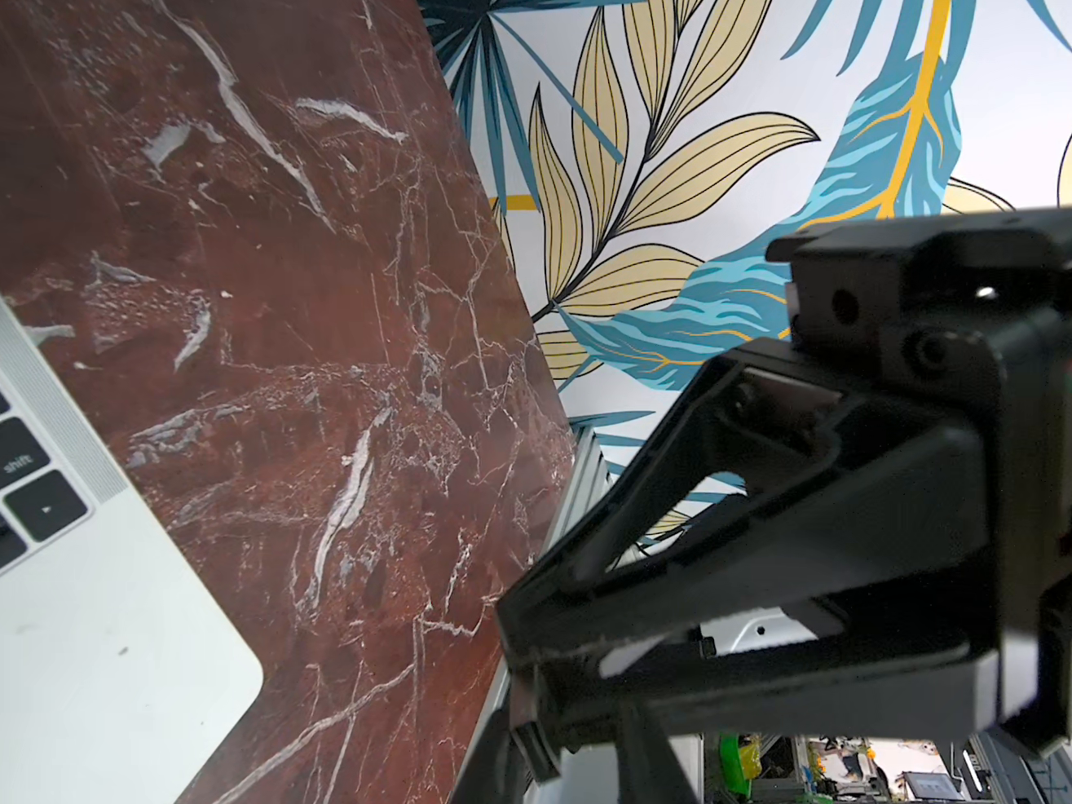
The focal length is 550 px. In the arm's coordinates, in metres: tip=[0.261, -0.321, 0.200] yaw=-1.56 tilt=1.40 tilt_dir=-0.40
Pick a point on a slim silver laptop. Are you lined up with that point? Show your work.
Slim silver laptop: pixel (25, 675)
Where the gripper would land if lowered vertically: (571, 726)
Offset right in the image ≈ -0.003 m
Offset up in the image ≈ 0.025 m
Image right, in the arm's axes = (cos(yaw), sin(yaw)) = (cos(-1.56), sin(-1.56)) = (0.011, -1.000)
Image up, in the arm's axes = (-sin(yaw), cos(yaw)) = (1.000, 0.011)
Move = offset right × image right + offset up × image up = -0.003 × (0.011, -1.000) + 0.025 × (1.000, 0.011) = (0.025, 0.003) m
Goal = tip + move = (0.261, -0.321) + (0.025, 0.003) = (0.286, -0.318) m
Distance to move = √(0.025² + 0.003²) = 0.025 m
Lined up (within 0.02 m)? 0.025 ≥ 0.02, so no
